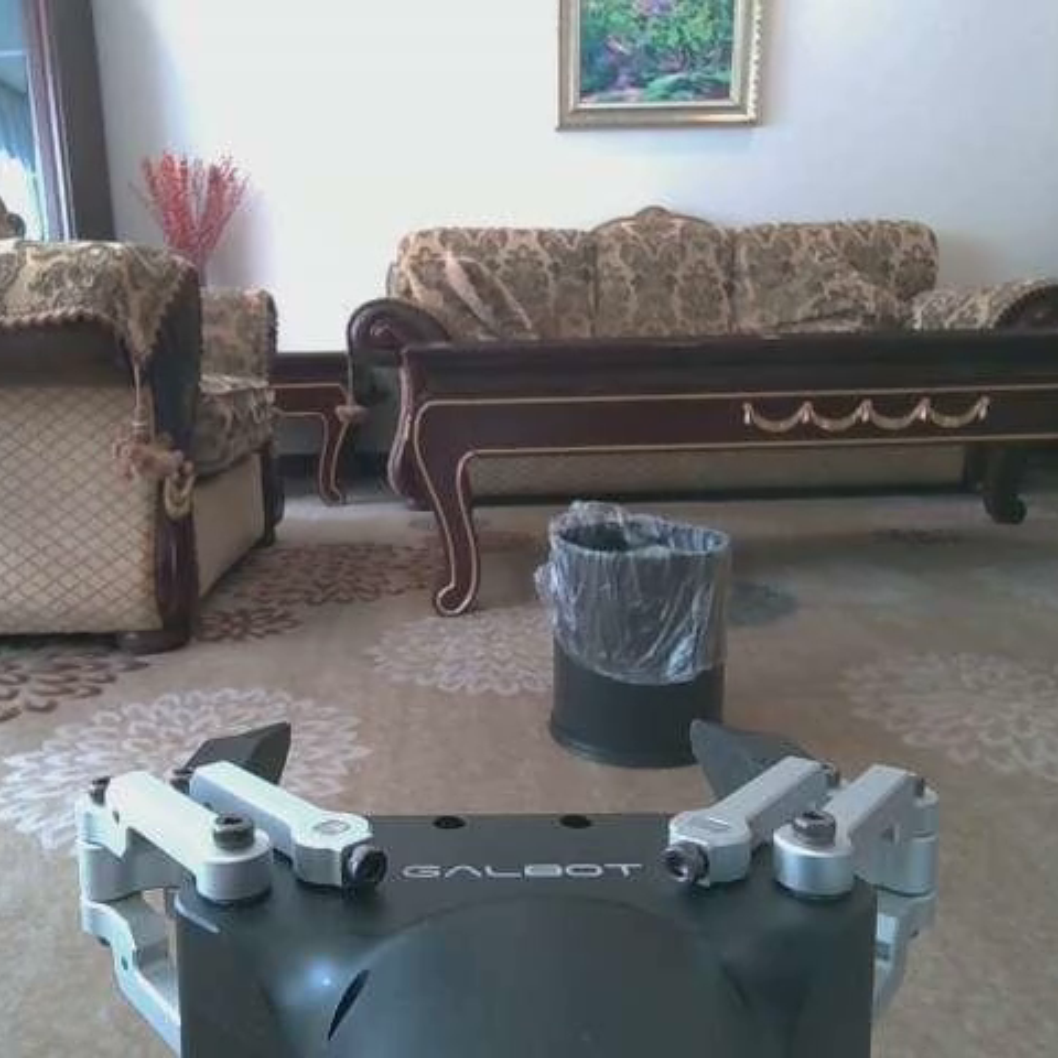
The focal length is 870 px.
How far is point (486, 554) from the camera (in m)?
2.125
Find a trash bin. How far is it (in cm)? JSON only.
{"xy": [633, 585], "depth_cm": 98.5}
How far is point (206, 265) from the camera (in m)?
3.289
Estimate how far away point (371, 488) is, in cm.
320.8
